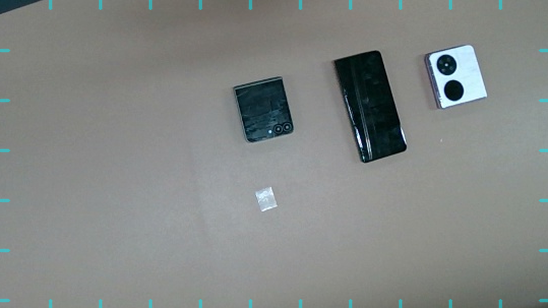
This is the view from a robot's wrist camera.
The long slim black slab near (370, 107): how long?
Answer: 157 mm end to end.
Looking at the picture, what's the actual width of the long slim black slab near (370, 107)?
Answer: roughly 71 mm
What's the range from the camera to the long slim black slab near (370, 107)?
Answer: Somewhere near 581 mm.
